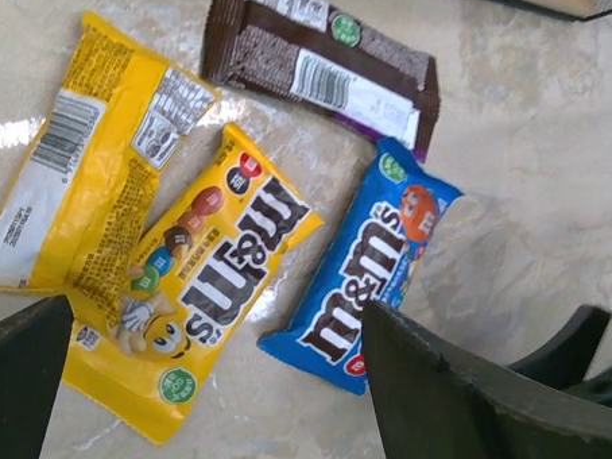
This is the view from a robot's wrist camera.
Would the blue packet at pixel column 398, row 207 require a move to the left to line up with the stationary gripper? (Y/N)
Y

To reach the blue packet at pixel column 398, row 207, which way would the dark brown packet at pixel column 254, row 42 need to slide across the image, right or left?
right

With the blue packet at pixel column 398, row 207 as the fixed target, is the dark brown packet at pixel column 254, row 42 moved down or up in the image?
down

